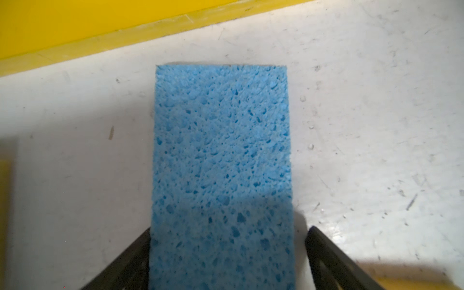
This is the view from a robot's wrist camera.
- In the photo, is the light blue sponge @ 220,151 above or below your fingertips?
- In the photo, the light blue sponge @ 220,151 is above the fingertips.
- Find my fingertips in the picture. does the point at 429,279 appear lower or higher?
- The point at 429,279 is lower in the picture.
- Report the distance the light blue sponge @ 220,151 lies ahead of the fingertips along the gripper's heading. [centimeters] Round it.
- The light blue sponge @ 220,151: 2cm.
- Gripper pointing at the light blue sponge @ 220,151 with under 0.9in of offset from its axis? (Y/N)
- N
